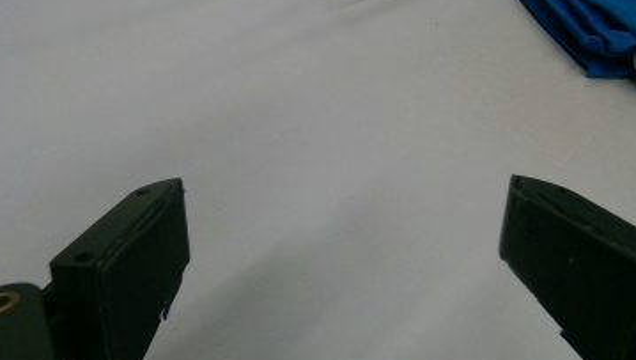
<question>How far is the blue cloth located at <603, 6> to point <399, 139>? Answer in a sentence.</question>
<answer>The distance from the blue cloth located at <603, 6> to point <399, 139> is 186 millimetres.</answer>
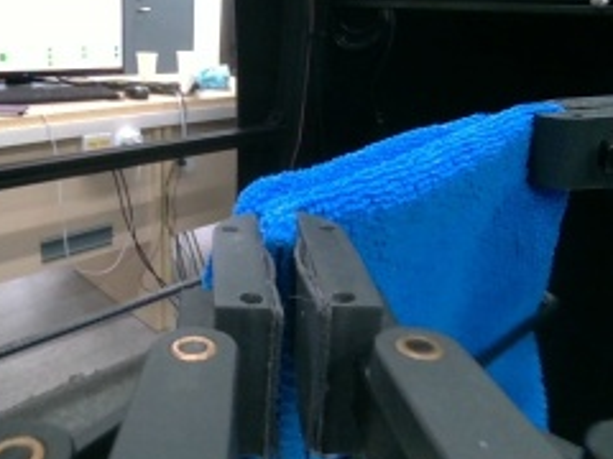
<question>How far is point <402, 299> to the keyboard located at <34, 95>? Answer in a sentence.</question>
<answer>The distance from point <402, 299> to the keyboard located at <34, 95> is 1458 millimetres.</answer>
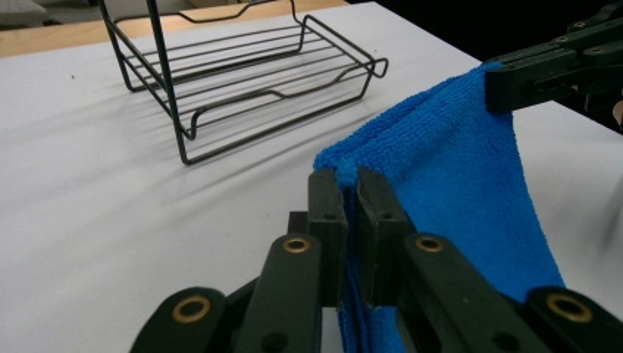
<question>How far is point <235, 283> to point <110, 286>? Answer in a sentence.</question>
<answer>The distance from point <235, 283> to point <110, 286> is 66 millimetres.</answer>
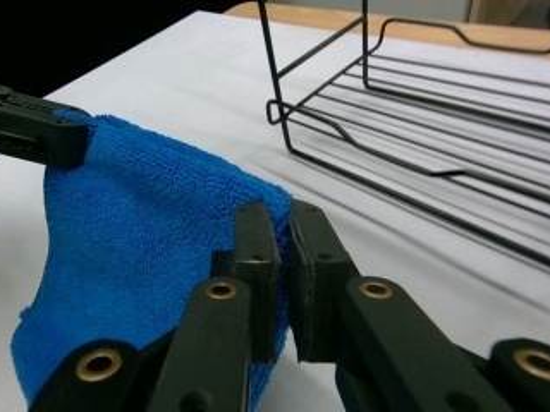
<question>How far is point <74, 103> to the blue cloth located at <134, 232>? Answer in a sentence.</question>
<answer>The distance from point <74, 103> to the blue cloth located at <134, 232> is 367 millimetres.</answer>
